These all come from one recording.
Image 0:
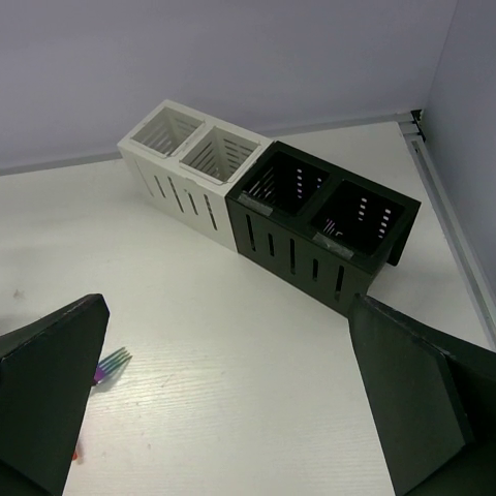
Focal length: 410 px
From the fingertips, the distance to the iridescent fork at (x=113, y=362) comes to 41.1 cm.
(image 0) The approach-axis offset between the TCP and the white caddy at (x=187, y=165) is 32.9 cm.
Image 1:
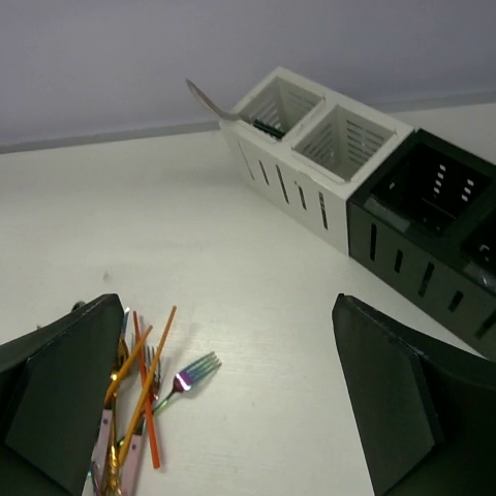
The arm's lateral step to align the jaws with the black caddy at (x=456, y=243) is 19.2 cm right.
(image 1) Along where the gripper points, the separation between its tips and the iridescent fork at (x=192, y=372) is 11.7 cm.
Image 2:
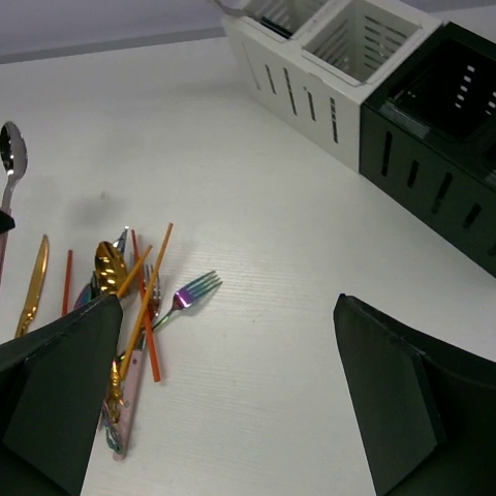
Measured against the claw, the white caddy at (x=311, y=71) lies right.
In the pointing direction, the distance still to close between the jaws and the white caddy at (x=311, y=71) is 28.6 cm.
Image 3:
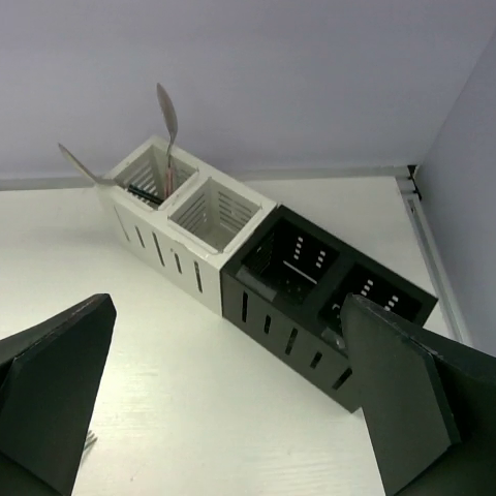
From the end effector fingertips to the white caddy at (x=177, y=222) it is 32.9 cm.
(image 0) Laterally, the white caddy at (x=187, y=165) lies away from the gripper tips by 4.9 cm left.
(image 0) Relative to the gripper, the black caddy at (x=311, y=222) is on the right.
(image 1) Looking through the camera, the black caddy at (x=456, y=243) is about 33.7 cm away.
